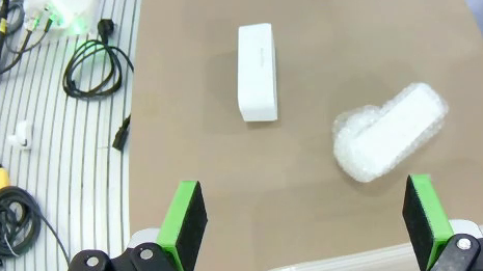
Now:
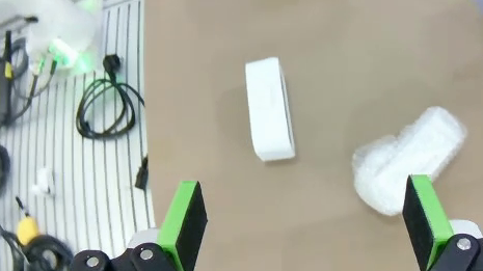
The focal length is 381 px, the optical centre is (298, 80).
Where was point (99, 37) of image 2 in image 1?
[96, 3]
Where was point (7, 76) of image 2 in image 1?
[1, 31]
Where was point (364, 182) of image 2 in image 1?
[343, 144]
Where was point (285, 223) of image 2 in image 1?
[260, 184]
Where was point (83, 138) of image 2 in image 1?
[67, 96]
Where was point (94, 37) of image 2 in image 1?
[91, 3]
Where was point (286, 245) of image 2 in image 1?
[259, 206]
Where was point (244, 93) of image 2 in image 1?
[233, 57]
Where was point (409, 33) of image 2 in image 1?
[399, 18]
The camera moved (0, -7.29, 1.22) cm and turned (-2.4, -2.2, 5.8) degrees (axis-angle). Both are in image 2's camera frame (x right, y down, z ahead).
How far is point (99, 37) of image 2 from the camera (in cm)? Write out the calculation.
Same point in image 1: (96, 3)
Lens distortion: too large to triangulate
Estimated depth ≈ 84.2 cm
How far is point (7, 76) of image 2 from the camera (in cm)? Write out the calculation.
Same point in image 1: (1, 31)
Lens distortion: too large to triangulate
Estimated depth ≈ 77.7 cm
